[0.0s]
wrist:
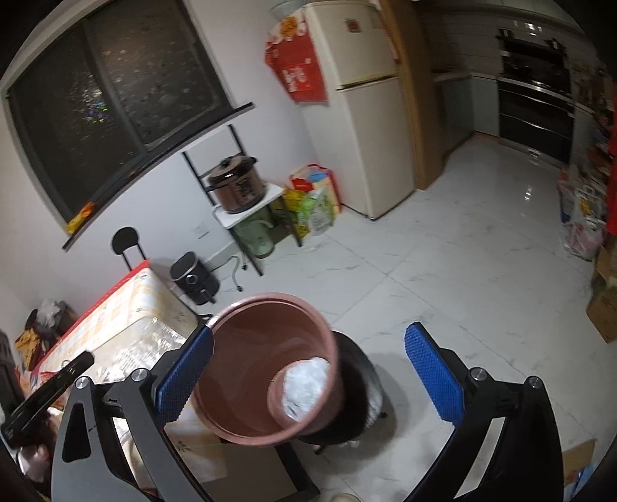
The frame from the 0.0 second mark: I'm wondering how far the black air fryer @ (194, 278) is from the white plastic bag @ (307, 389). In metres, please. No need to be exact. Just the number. 1.2
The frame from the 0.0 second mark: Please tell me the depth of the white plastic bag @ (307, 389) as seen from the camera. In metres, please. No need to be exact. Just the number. 0.4
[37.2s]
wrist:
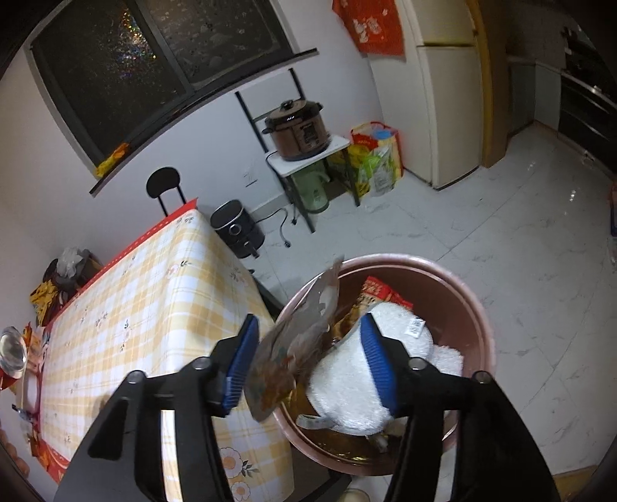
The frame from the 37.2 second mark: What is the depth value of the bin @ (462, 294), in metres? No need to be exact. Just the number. 0.2
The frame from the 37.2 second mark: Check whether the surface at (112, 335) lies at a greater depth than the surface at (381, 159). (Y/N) N
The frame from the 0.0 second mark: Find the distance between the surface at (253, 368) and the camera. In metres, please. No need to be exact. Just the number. 0.4
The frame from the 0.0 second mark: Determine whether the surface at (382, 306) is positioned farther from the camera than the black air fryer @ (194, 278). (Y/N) N
